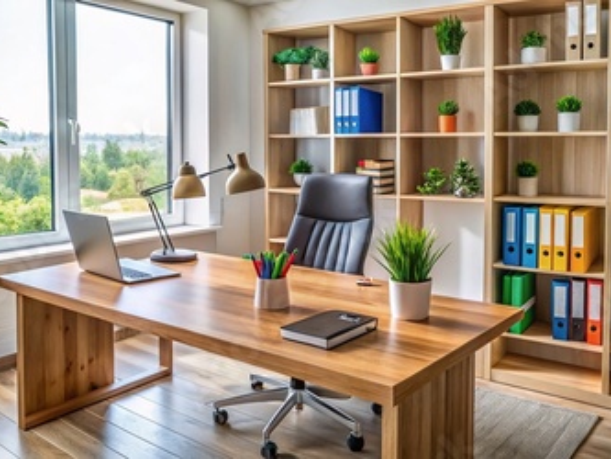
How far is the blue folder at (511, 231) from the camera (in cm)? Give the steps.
Endpoints: (511, 205), (511, 265)
Real size ~ 30.2 cm
Apparent size = 265 - 205 = 60 px
Focal length ~ 670 px
Depth = focal length * real size / apparent size = 670 * 30.2 / 60 = 337.2 cm
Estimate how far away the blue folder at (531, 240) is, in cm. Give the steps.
Endpoints: (530, 205), (528, 268)
Real size ~ 30.5 cm
Apparent size = sqrt((530 - 528)**2 + (268 - 205)**2) = 63 px
Depth = focal length * real size / apparent size = 670 * 30.5 / 63 = 324.4 cm
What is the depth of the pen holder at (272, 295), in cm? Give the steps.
Endpoints: (254, 293), (289, 293)
Real size ~ 11.2 cm
Apparent size = 289 - 254 = 35 px
Depth = focal length * real size / apparent size = 670 * 11.2 / 35 = 214.4 cm
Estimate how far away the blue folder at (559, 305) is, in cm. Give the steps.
Endpoints: (560, 278), (560, 340)
Real size ~ 29.9 cm
Apparent size = 340 - 278 = 62 px
Depth = focal length * real size / apparent size = 670 * 29.9 / 62 = 323.1 cm
